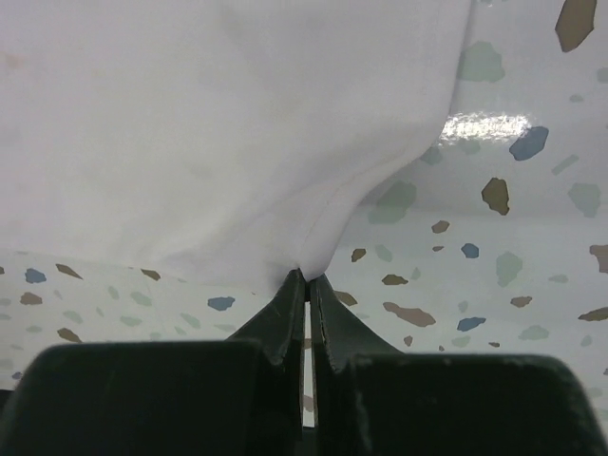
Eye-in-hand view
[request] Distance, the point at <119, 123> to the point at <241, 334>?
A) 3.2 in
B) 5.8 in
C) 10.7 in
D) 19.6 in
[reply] B) 5.8 in
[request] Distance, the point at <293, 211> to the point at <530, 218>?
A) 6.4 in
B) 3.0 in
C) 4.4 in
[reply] C) 4.4 in
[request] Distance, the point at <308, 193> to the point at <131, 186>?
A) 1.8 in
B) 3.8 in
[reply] B) 3.8 in
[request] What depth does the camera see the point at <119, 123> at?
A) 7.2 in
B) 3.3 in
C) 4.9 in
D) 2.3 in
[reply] A) 7.2 in
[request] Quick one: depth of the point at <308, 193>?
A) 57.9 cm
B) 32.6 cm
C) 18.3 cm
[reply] C) 18.3 cm
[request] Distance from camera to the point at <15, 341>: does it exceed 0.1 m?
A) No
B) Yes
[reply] B) Yes
